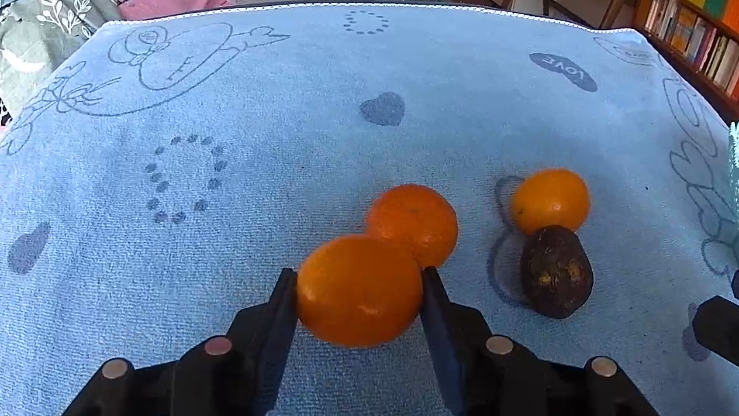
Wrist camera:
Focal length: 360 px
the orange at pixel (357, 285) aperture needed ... 1.5 inches
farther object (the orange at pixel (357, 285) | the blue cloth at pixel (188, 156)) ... The blue cloth
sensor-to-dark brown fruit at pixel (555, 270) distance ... 5.1 inches
